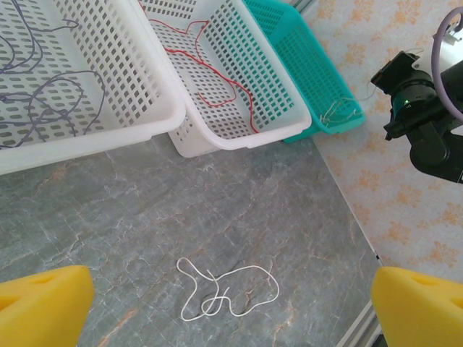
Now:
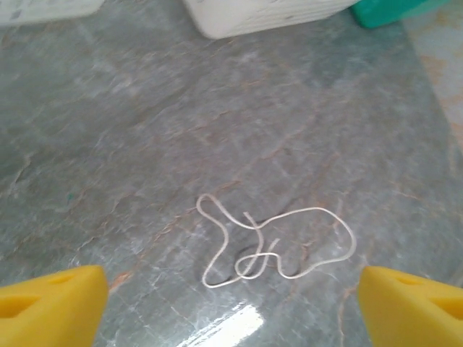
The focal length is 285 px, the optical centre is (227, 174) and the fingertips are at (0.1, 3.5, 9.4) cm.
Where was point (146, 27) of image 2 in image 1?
[146, 152]
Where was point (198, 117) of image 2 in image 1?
[177, 208]
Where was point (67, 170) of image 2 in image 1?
[99, 243]
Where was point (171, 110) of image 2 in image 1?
[161, 204]
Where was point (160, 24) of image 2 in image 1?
[154, 150]
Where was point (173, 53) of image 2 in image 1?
[162, 167]
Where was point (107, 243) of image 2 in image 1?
[122, 290]
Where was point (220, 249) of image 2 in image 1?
[191, 294]
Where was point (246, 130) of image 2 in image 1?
[207, 215]
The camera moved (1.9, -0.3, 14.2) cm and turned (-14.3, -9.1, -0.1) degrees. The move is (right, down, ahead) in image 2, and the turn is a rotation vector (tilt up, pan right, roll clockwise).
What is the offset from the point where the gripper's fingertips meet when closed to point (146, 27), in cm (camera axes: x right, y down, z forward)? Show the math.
In image 1: (146, 152)
Lens distortion: small
With the camera's turn undone = (146, 152) rotated by (14.3, 9.1, 0.1) degrees = (191, 79)
Disparity in y = 79 - 27 = 52 px
Pixels from centre = 79 - 174 = -95 px
Depth = (focal length · move down - pixels from centre · move ahead) / disparity = (285 · (-0.3) - (-95) · 14.2) / 52 = (-85.5 - (-1349)) / 52 = 1263.5 / 52 = 24.3 cm
Right of the camera = (x - centre x) · depth / focal length = (146 - 227) · 24.3 / 285 = -6.9 cm
Down from the camera = (y - centre y) · depth / focal length = (27 - 174) · 24.3 / 285 = -12.5 cm
From the fingertips = (right, down, depth) - fingertips = (-6.9, -12.5, 24.3) - (0.1, 3.5, 9.4) = (-7.0, -16.0, 14.9) cm
If I closed now, would that point be between the fingertips? no
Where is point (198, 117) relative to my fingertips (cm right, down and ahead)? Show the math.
In image 1: (177, 208)
Lens distortion: small
With the camera's turn undone = (177, 208) rotated by (14.3, 9.1, 0.1) degrees = (223, 136)
Disparity in x = 223 - 198 = 25 px
Pixels from centre = 223 - 227 = -4 px
Depth = (focal length · move right - pixels from centre · move ahead) / disparity = (285 · 1.9 - (-4) · 14.2) / 25 = (541.5 - (-56.8)) / 25 = 598.3 / 25 = 23.9 cm
Right of the camera = (x - centre x) · depth / focal length = (198 - 227) · 23.9 / 285 = -2.4 cm
Down from the camera = (y - centre y) · depth / focal length = (117 - 174) · 23.9 / 285 = -4.8 cm
From the fingertips = (right, down, depth) - fingertips = (-2.4, -4.8, 23.9) - (0.1, 3.5, 9.4) = (-2.5, -8.3, 14.5) cm
If I closed now, would that point be between the fingertips? no
